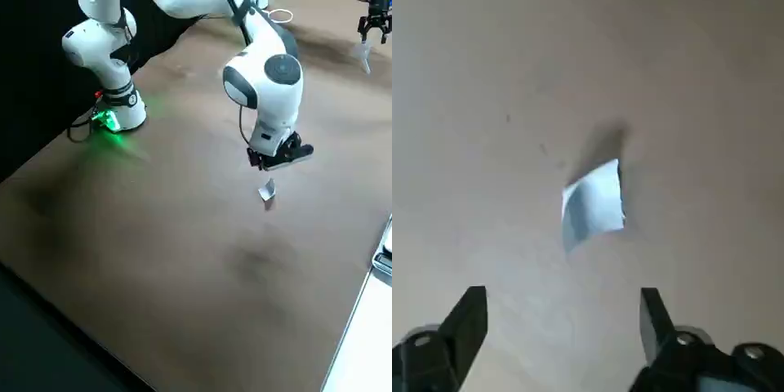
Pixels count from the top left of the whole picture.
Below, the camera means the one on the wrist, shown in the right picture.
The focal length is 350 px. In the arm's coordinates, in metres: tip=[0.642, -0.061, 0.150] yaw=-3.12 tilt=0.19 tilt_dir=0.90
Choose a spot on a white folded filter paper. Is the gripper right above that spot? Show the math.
White folded filter paper: pixel (593, 203)
Spot straight below the gripper: (595, 197)
Offset right in the image ≈ -0.001 m
Offset up in the image ≈ -0.005 m
Image right, in the arm's axes = (cos(yaw), sin(yaw)) = (cos(-3.12), sin(-3.12)) = (-1.000, -0.022)
Image up, in the arm's axes = (-sin(yaw), cos(yaw)) = (0.022, -1.000)
Move = offset right × image right + offset up × image up = -0.001 × (-1.000, -0.022) + (-0.005) × (0.022, -1.000) = (0.001, 0.005) m
New position = tip + move = (0.642, -0.061) + (0.001, 0.005) = (0.643, -0.056) m
Length of the move = √(0.001² + 0.005²) = 0.005 m
Lined up (within 0.02 m)? 0.005 < 0.02, so yes
